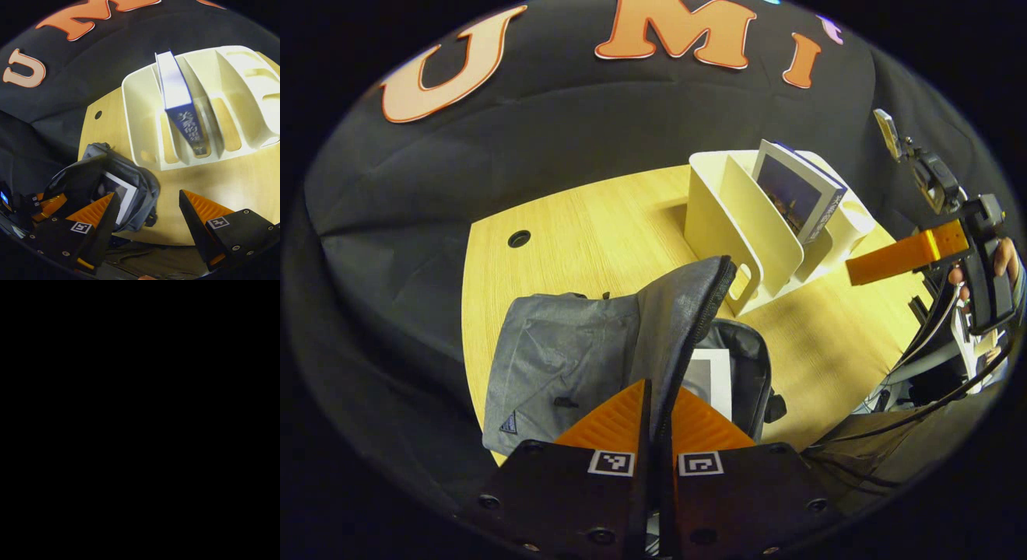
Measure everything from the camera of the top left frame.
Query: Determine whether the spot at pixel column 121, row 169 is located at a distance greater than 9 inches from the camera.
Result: yes
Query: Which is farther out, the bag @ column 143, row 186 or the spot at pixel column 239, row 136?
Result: the bag @ column 143, row 186
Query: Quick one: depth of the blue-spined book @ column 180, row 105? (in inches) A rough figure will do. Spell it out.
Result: four inches
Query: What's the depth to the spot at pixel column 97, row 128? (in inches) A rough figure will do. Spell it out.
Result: twenty-four inches
